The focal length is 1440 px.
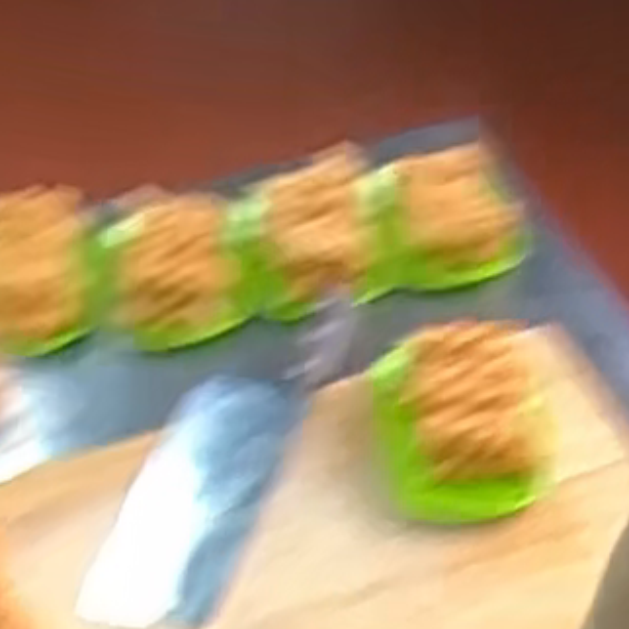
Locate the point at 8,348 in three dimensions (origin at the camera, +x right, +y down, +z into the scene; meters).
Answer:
(-0.247, 0.027, 1.168)

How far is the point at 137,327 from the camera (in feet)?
3.826

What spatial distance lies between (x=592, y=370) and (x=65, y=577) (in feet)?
1.382

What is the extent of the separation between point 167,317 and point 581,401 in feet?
1.107

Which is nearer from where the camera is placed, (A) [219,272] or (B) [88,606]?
(B) [88,606]

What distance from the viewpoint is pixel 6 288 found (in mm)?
1168

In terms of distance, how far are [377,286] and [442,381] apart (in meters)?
0.203

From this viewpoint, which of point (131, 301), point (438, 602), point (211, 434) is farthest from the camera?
point (131, 301)

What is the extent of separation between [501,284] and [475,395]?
0.688 ft

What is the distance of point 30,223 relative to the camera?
1226 mm

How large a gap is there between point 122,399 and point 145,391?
0.067 ft

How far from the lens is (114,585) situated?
98.5 centimetres

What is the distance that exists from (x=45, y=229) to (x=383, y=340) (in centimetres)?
31.2

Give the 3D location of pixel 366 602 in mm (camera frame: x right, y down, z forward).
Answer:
(33, 185, 948)

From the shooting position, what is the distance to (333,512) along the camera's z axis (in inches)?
38.89

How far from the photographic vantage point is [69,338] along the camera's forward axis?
1.166 metres

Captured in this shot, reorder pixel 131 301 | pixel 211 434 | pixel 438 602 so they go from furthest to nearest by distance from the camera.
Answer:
pixel 131 301 → pixel 211 434 → pixel 438 602

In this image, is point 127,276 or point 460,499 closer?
point 460,499

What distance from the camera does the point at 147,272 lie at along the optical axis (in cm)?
117.1

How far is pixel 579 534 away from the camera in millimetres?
983

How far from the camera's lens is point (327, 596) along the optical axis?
947 mm

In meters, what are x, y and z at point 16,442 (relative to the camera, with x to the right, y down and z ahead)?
(-0.221, 0.094, 1.077)
